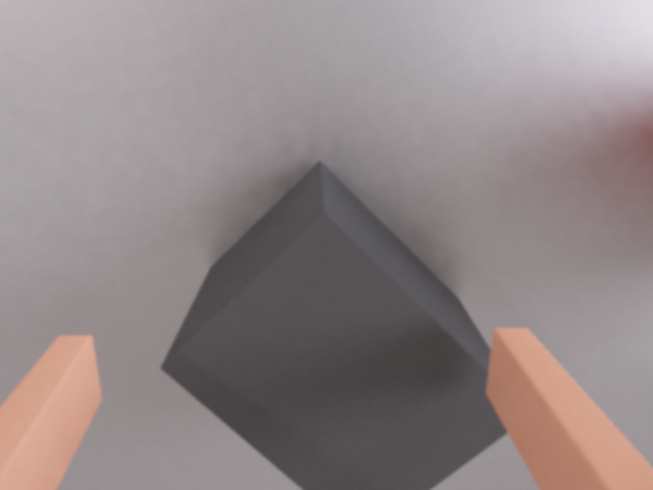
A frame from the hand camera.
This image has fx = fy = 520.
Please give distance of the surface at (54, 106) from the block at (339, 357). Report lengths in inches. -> 4.2 inches
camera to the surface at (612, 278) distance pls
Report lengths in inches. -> 6.3 inches
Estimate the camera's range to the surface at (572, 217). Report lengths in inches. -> 6.1 inches
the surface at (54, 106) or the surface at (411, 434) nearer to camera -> The surface at (411, 434)
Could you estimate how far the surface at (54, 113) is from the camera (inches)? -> 5.5 inches
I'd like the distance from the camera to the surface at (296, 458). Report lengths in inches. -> 4.5 inches
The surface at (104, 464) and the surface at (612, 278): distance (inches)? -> 6.9 inches
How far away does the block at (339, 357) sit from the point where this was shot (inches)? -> 4.2 inches
